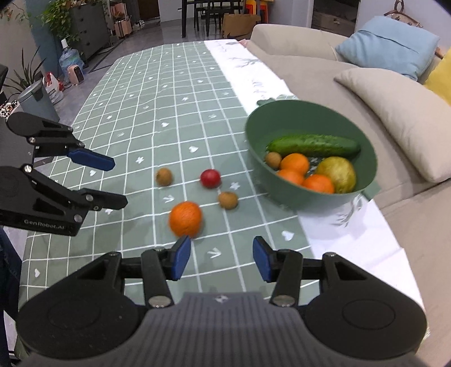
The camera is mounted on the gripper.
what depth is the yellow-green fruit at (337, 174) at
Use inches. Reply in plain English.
Relative to the camera, the yellow-green fruit at (337, 174) sits at a depth of 9.9in.

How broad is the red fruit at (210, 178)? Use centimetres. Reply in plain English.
The physical width of the red fruit at (210, 178) comes out to 3.1cm.

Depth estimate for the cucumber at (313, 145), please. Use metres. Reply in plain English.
Measured from the camera, the cucumber at (313, 145) is 0.296m away.

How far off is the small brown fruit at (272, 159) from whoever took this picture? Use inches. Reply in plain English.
From the viewpoint of this photo, the small brown fruit at (272, 159) is 12.3in away.

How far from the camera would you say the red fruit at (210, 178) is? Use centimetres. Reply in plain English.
Relative to the camera, the red fruit at (210, 178) sits at a depth of 30.0cm.

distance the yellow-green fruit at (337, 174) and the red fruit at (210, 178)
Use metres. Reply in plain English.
As the crow flies, the yellow-green fruit at (337, 174) to the red fruit at (210, 178) is 0.176m.

